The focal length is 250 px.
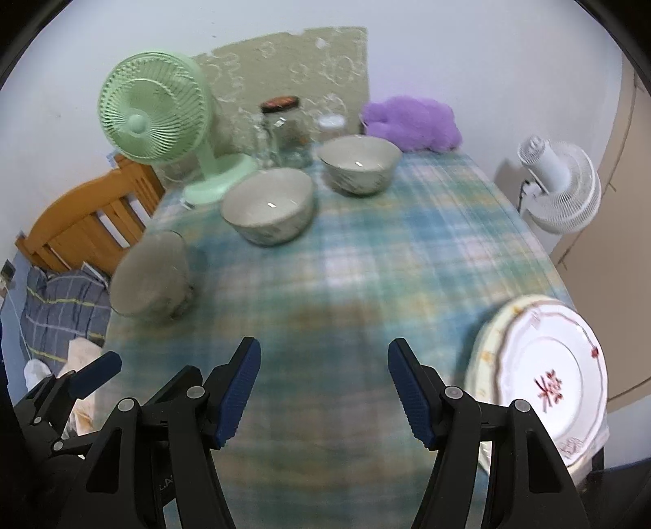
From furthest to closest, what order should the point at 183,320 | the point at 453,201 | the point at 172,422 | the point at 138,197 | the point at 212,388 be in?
the point at 138,197
the point at 453,201
the point at 183,320
the point at 212,388
the point at 172,422

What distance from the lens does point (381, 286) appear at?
11.27 inches

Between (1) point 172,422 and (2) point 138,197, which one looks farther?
(2) point 138,197

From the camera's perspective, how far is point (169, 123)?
25.7 cm

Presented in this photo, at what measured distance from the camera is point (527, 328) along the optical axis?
18.5 centimetres

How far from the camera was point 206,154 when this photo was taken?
1.356ft

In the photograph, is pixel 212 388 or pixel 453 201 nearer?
pixel 212 388

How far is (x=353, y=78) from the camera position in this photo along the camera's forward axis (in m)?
0.408

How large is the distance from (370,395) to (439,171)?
421 mm

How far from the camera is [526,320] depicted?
0.608ft

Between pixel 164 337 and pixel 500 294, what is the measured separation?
0.433m

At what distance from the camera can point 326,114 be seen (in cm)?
47.7

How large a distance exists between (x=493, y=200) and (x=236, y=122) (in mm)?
557

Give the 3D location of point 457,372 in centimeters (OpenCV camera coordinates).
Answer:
(13.6, 9.5, 21.6)

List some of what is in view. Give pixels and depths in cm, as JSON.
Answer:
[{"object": "grey bowl", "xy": [148, 276], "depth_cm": 28.2}, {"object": "counter", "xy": [365, 252], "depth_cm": 31.7}]

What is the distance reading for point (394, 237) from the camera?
0.329 metres

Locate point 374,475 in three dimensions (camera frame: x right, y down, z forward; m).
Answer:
(0.045, 0.176, 0.169)

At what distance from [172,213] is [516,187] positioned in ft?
3.368
